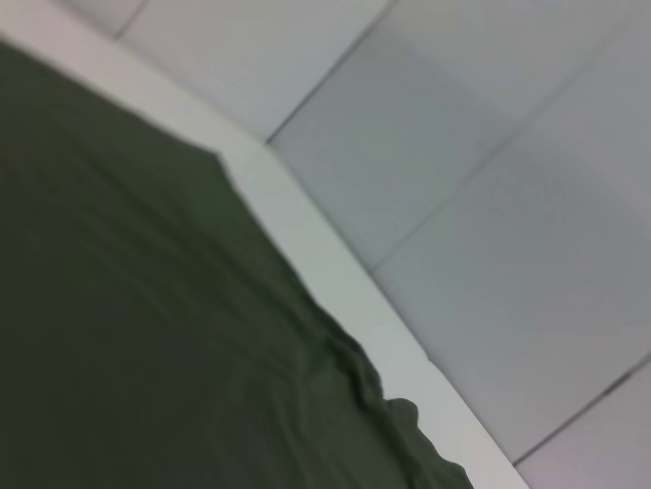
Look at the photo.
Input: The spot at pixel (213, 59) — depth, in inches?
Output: 40.9 in.
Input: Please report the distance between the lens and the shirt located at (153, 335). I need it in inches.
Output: 15.5 in.
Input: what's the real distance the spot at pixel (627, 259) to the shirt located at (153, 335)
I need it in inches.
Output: 27.0 in.
